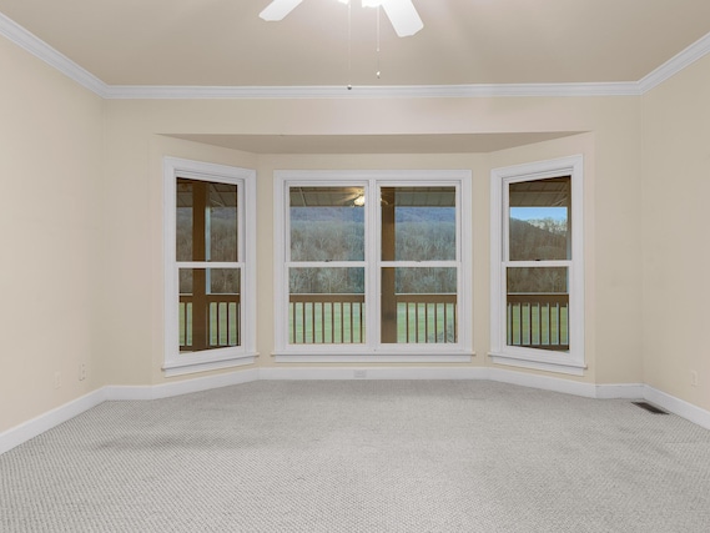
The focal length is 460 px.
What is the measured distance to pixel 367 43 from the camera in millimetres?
3142

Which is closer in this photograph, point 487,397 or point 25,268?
point 25,268

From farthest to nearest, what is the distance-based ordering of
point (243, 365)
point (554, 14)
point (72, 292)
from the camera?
point (243, 365)
point (72, 292)
point (554, 14)

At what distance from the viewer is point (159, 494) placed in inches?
90.4

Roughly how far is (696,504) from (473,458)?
107 cm

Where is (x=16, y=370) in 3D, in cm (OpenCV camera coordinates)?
(-218, 67, 303)

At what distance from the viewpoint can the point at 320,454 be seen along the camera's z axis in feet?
8.95

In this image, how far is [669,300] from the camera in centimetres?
348

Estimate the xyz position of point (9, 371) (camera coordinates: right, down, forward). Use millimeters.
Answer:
(-2184, 663, 2965)

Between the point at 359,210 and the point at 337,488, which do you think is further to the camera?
the point at 359,210

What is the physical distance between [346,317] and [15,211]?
2.87 metres

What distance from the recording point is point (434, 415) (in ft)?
11.2

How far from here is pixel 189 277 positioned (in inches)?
170

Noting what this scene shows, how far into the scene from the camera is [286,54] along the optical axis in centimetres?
335

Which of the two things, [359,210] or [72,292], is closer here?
[72,292]

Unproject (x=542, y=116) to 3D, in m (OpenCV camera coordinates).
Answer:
(1.62, -1.29, 3.87)

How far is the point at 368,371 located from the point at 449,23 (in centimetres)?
312

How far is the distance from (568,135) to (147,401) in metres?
4.31

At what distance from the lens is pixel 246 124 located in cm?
402

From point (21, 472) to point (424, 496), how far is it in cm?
222

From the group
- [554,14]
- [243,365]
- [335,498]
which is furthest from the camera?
[243,365]

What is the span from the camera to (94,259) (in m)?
3.88

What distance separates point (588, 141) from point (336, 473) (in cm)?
336
